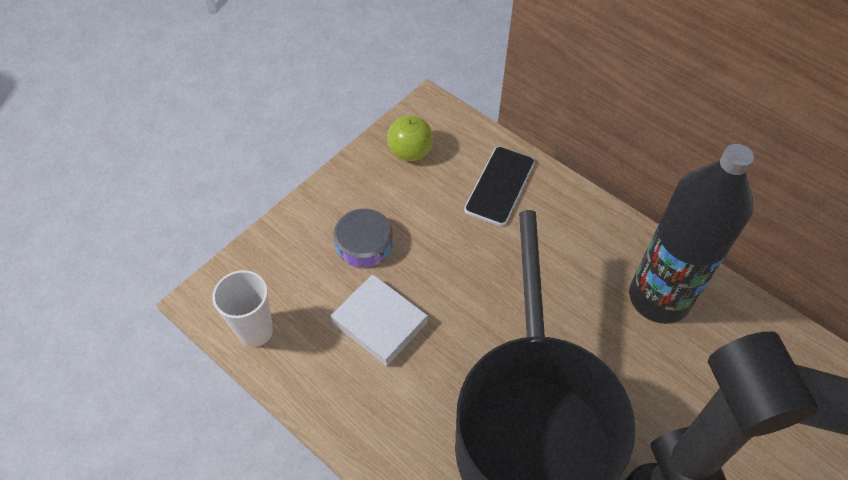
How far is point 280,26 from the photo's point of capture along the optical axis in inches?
90.50

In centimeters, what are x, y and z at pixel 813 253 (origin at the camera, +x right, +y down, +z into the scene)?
(67.9, 2.4, 130.4)

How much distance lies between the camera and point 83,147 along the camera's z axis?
203.4cm

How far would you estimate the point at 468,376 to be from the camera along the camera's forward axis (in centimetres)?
86.6

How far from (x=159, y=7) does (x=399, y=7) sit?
75.2cm

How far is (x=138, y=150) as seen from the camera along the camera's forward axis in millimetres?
2029

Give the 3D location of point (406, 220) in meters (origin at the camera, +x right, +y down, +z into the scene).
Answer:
(-0.026, -0.029, 1.124)

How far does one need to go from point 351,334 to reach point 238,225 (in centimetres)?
98.1

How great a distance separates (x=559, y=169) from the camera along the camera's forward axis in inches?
46.36

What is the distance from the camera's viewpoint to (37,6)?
2.344 meters

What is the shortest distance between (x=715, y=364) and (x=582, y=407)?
0.391 m

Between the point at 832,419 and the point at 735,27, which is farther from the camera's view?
the point at 735,27

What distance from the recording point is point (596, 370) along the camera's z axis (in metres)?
0.894

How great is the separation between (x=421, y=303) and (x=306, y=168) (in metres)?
1.038

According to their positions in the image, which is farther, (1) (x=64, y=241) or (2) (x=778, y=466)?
(1) (x=64, y=241)

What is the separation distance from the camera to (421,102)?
125.4cm

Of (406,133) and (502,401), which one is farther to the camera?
(406,133)

